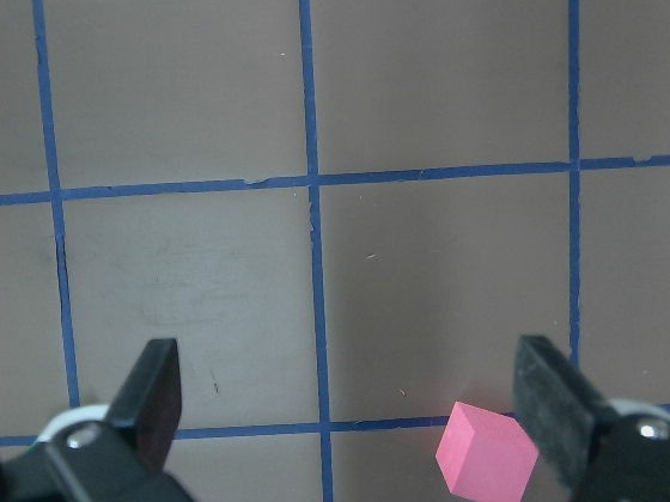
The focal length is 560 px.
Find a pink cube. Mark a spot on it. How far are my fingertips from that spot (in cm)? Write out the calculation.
Where the fingertips would meet: at (346, 348), depth ≈ 15.9 cm
Pink cube: at (486, 454), depth ≈ 46.1 cm
Ahead = object depth - fingertip depth = 46.1 - 15.9 = 30.2 cm
Right of the fingertips ≈ 13.7 cm
Down from the fingertips ≈ 16.1 cm
Total distance = sqrt(ahead^2 + right^2 + down^2) = sqrt(30.2^2 + 13.7^2 + 16.1^2) = 36.9 cm
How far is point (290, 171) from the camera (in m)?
0.510
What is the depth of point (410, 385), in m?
0.528
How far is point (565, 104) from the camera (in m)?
0.504
